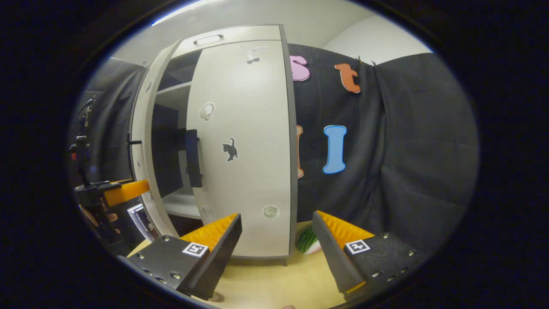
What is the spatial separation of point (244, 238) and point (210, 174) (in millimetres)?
240

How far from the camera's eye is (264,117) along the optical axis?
29.1 centimetres

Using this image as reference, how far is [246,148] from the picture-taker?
0.298 m

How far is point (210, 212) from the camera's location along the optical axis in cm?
31.5

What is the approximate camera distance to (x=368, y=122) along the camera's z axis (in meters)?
0.679

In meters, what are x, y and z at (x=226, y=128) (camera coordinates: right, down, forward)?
(-0.110, -0.074, 0.289)

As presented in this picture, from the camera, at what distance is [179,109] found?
0.502 meters

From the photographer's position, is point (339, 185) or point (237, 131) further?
point (339, 185)

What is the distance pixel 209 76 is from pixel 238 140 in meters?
0.218

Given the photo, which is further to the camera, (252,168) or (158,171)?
(158,171)

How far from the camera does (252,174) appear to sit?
1.008ft

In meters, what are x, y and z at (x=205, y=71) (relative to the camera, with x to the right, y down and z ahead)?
(-0.187, -0.262, 0.262)

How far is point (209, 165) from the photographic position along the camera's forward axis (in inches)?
11.73

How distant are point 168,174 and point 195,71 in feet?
1.564

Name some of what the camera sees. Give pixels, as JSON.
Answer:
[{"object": "yellow wooden tabletop", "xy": [274, 283]}]

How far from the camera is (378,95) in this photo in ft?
2.130

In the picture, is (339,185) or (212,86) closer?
(212,86)

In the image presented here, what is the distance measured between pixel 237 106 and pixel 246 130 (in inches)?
2.70
